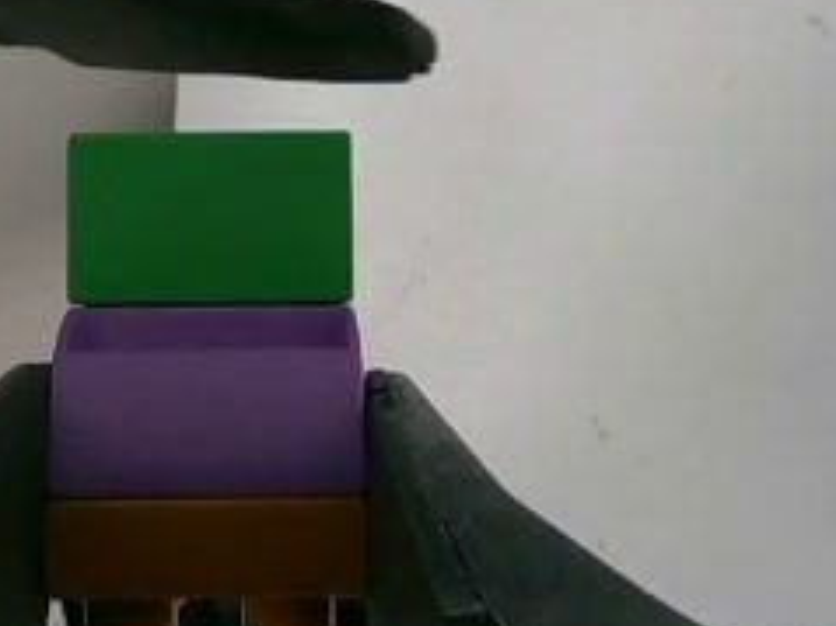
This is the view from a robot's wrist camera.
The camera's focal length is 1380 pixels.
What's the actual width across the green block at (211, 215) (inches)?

0.7 in

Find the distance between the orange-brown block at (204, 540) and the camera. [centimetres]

13.3 cm

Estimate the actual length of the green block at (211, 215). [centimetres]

3.1 cm

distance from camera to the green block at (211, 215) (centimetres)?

15.1 cm

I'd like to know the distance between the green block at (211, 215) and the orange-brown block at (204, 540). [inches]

1.4 in

